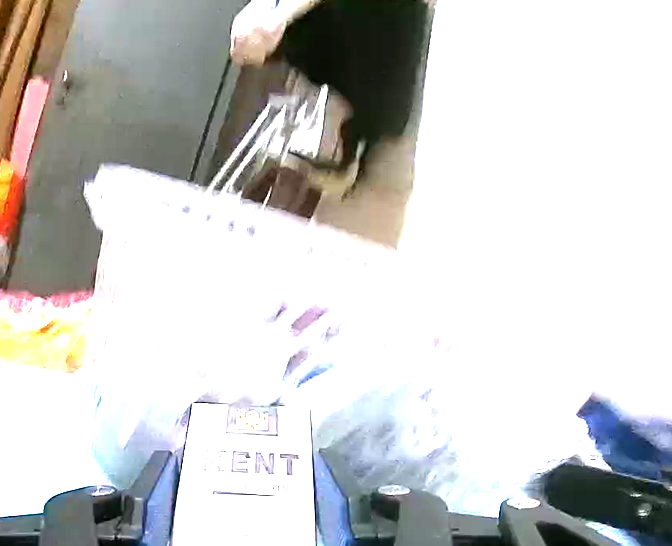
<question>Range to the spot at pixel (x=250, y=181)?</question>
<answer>1.90 m</answer>
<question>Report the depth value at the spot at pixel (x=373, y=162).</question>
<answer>1.52 m</answer>
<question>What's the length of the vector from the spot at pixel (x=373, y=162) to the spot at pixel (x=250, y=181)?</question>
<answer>0.54 m</answer>
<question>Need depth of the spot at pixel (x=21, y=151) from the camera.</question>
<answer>2.28 m</answer>
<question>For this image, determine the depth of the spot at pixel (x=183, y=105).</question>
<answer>2.58 m</answer>
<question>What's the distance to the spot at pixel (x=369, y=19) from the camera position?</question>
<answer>1.32 m</answer>
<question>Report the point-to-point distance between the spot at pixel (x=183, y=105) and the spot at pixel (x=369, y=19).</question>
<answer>1.49 m</answer>
